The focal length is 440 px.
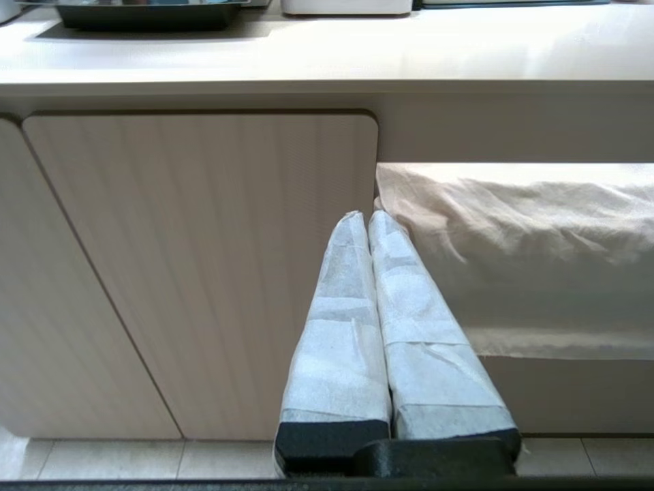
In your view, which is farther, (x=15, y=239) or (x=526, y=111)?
(x=15, y=239)

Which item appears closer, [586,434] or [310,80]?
[310,80]

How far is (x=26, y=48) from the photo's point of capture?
0.56 m

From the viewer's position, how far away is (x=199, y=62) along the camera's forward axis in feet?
1.70

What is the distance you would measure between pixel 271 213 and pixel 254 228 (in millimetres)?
37

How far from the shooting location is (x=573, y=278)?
810 millimetres

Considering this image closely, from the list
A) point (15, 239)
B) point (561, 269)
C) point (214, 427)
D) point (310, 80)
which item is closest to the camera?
point (310, 80)

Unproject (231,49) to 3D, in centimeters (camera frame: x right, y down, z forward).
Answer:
(-11.7, -24.2, 55.0)

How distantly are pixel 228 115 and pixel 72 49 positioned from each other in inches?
9.51

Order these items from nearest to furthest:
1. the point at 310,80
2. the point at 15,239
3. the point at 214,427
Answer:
the point at 310,80
the point at 15,239
the point at 214,427

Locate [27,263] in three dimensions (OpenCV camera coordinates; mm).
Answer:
(-456, 28, 671)

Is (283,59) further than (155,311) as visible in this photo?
No

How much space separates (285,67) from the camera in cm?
50.1

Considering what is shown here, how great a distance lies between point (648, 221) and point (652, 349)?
0.24m

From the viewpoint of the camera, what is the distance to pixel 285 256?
0.64 metres

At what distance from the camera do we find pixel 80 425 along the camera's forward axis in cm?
105.3

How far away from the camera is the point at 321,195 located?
0.57 meters

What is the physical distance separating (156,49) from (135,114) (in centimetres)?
11.1

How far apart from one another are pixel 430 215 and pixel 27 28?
2.243 ft

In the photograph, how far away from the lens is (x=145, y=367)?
2.817 feet

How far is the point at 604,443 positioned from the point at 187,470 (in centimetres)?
103.0

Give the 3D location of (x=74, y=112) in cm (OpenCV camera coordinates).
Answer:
(-28.7, -15.2, 50.4)

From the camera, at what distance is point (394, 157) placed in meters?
0.55
